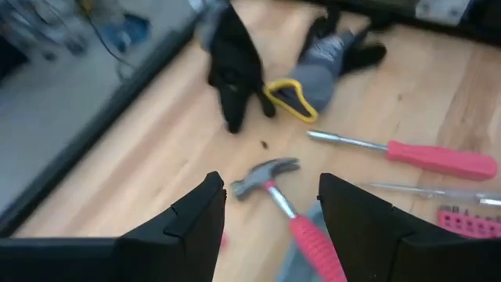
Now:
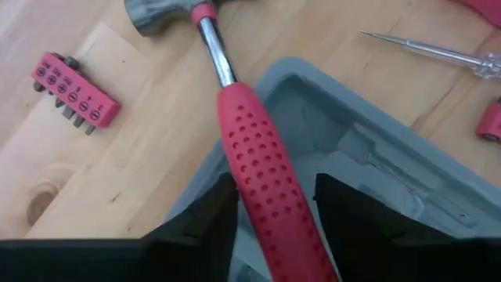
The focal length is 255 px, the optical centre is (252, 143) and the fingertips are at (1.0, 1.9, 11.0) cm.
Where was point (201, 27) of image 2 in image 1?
[270, 191]
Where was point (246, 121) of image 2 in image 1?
[308, 232]
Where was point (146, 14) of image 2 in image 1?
[241, 189]
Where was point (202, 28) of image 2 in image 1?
[271, 192]
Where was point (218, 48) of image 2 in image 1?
[283, 200]
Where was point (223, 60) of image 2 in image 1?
[284, 207]
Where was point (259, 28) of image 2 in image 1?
[297, 186]
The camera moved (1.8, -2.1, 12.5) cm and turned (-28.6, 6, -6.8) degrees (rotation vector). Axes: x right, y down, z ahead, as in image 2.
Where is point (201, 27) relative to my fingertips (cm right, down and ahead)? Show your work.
Same point in image 1: (270, 191)
Lens distortion: small
With the camera's turn undone = (270, 191) rotated by (28.6, -6, 6.8) degrees = (245, 61)
Parallax in x = 245 - 201 = 44 px
Pixels from centre = 245 - 252 = -7 px
Depth = (focal length * move right - pixels from centre * move ahead) / parallax = (255 * 1.8 - (-7) * 12.5) / 44 = (459 - (-87.5)) / 44 = 546.5 / 44 = 12.4 cm
Right of the camera = (x - centre x) * depth / focal length = (201 - 252) * 12.4 / 255 = -2.5 cm
Down from the camera = (y - centre y) * depth / focal length = (27 - 143) * 12.4 / 255 = -5.6 cm
From the fingertips = (right, down, depth) - fingertips = (-2.5, -5.6, 12.4) - (1.0, 1.9, 11.0) = (-3.5, -7.5, 1.4) cm
Would the fingertips close on that exact spot? no
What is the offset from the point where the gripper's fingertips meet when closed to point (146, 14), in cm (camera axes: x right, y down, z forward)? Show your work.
Same point in image 1: (241, 189)
Lens distortion: small
With the camera's turn undone = (241, 189) rotated by (28.6, -6, 6.8) degrees = (215, 55)
Parallax in x = 215 - 146 = 69 px
Pixels from centre = 215 - 252 = -37 px
Depth = (focal length * move right - pixels from centre * move ahead) / parallax = (255 * 1.8 - (-37) * 12.5) / 69 = (459 - (-462.5)) / 69 = 921.5 / 69 = 13.4 cm
Right of the camera = (x - centre x) * depth / focal length = (146 - 252) * 13.4 / 255 = -5.6 cm
Down from the camera = (y - centre y) * depth / focal length = (14 - 143) * 13.4 / 255 = -6.8 cm
From the fingertips = (right, down, depth) - fingertips = (-5.6, -6.8, 13.4) - (1.0, 1.9, 11.0) = (-6.6, -8.7, 2.4) cm
Would the fingertips close on that exact spot? no
